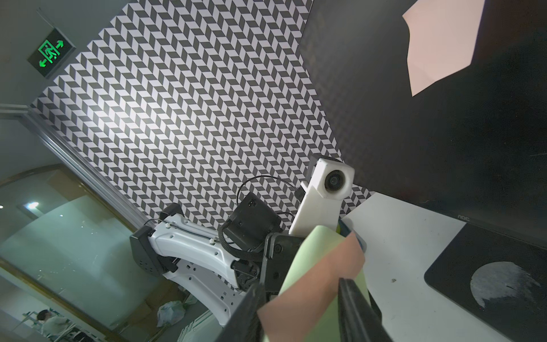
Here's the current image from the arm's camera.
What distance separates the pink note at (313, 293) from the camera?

8.6 cm

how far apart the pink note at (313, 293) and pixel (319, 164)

11.6 cm

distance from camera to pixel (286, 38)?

61.4 cm

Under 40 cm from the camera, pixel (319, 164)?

yes

